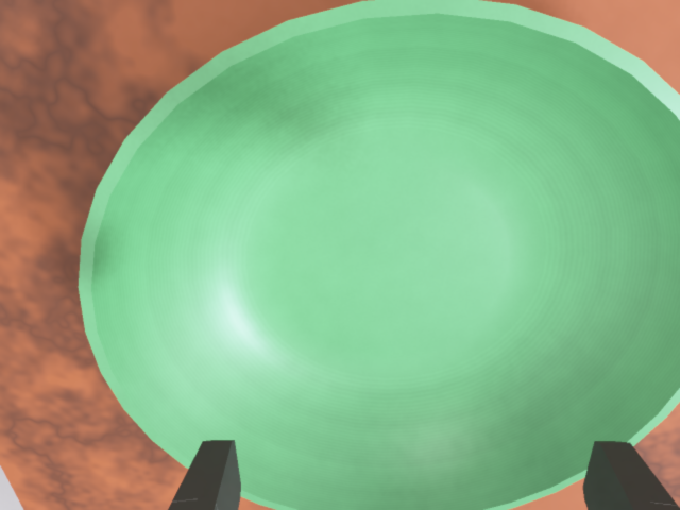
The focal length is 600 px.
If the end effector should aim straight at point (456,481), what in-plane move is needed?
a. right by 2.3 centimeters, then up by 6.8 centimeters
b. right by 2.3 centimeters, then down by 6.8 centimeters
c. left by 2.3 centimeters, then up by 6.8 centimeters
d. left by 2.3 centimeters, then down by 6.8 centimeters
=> b
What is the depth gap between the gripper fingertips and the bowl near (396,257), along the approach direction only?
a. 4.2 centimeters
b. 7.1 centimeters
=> b
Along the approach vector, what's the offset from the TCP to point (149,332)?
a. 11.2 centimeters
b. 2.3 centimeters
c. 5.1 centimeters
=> c
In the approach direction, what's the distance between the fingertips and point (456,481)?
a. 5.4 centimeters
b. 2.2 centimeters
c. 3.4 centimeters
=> a
